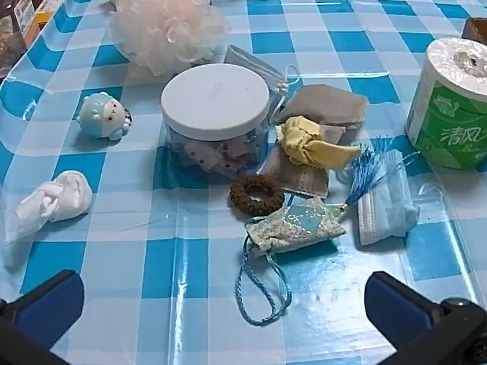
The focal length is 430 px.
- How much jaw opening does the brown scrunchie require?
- 48 millimetres
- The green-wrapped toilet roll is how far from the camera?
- 333 millimetres
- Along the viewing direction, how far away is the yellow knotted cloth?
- 381 millimetres
